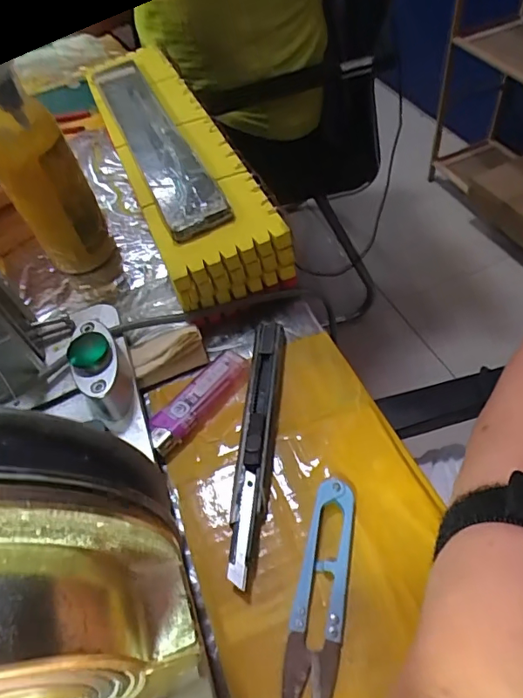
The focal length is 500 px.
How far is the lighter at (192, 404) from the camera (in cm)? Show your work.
Edge pixels: (152, 444), (244, 358)
True span parallel to the image plane ≈ 7.6 cm
Span in pixels = sqrt((244 - 152)^2 + (444 - 358)^2) = 126 px
Distance = focal length * true span / span in pixels = 500 * 7.6 / 126 = 30.2 cm
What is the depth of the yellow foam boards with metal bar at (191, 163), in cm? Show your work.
Edge pixels: (142, 48), (247, 295)
True span parallel to the image plane ≈ 23.3 cm
Span in pixels = sqrt((247 - 142)^2 + (295 - 48)^2) = 268 px
Distance = focal length * true span / span in pixels = 500 * 23.3 / 268 = 43.5 cm
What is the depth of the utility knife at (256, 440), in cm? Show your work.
Edge pixels: (273, 322), (238, 591)
True span parallel to the image plane ≈ 15.3 cm
Span in pixels = sqrt((273 - 238)^2 + (591 - 322)^2) = 271 px
Distance = focal length * true span / span in pixels = 500 * 15.3 / 271 = 28.2 cm
